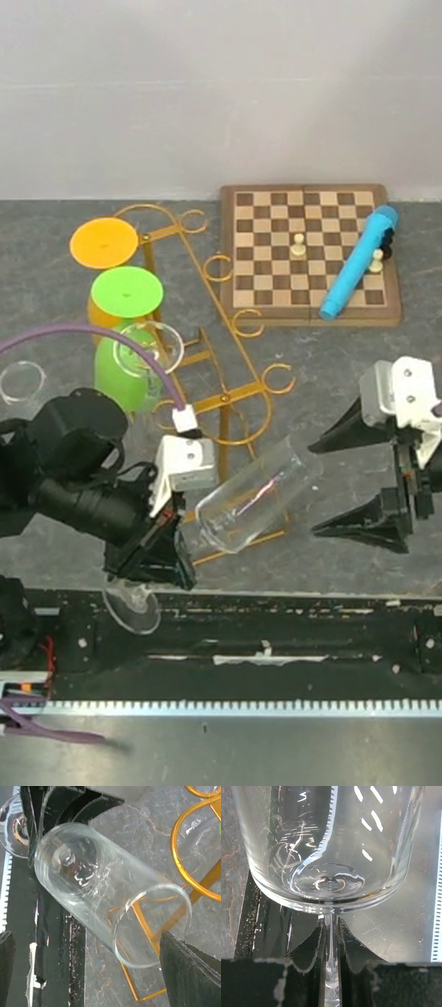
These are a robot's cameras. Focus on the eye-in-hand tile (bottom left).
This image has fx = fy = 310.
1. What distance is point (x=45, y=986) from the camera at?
Point (x=45, y=986) has a depth from the camera of 19.0 in.
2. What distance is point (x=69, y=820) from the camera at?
Point (x=69, y=820) has a depth from the camera of 10.2 in.
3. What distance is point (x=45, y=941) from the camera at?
Point (x=45, y=941) has a depth from the camera of 20.2 in.
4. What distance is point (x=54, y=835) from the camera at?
Point (x=54, y=835) has a depth from the camera of 8.4 in.
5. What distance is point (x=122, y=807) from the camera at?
Point (x=122, y=807) has a depth from the camera of 25.4 in.
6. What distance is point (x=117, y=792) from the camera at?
Point (x=117, y=792) has a depth from the camera of 7.0 in.
